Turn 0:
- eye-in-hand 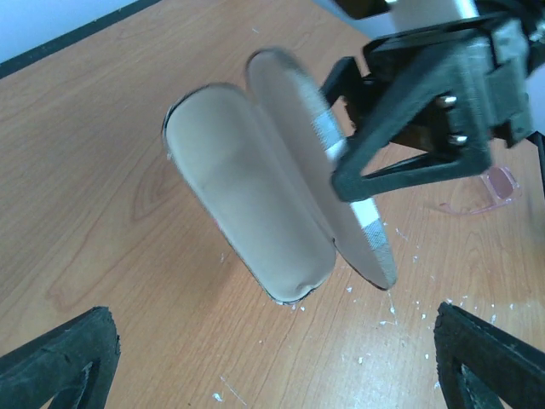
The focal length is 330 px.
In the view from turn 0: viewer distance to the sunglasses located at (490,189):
0.52 meters.
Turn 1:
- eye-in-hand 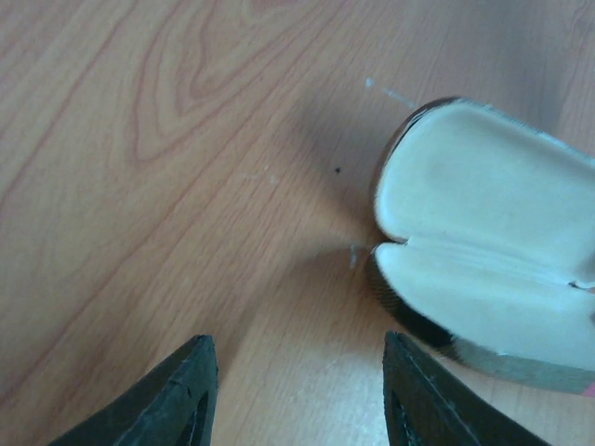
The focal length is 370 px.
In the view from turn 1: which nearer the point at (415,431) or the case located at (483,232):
The point at (415,431).
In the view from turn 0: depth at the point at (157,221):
0.31 meters.
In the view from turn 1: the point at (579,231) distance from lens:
0.18 meters.
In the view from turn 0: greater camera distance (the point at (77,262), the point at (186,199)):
The point at (186,199).
